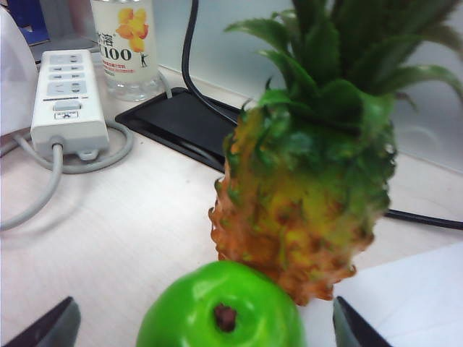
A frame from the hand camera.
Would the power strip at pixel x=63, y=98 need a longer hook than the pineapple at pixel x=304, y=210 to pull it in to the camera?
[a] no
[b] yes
[b] yes
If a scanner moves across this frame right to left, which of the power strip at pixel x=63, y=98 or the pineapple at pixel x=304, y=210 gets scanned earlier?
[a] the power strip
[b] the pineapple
[b] the pineapple
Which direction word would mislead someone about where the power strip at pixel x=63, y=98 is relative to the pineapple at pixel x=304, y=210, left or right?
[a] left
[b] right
[b] right
